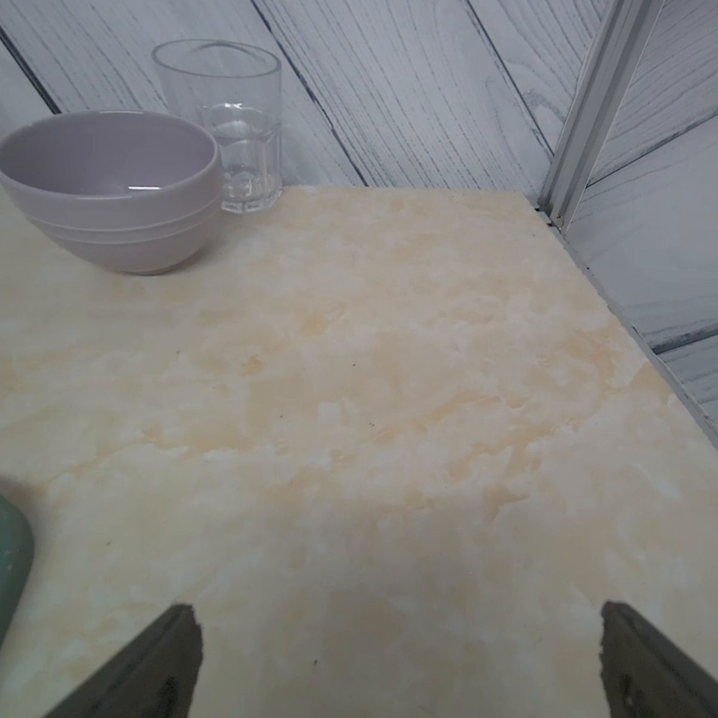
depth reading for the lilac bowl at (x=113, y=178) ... 305 mm
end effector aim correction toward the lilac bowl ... left by 225 mm / up by 73 mm
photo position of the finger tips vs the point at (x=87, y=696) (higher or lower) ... higher
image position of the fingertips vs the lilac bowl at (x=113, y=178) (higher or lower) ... lower
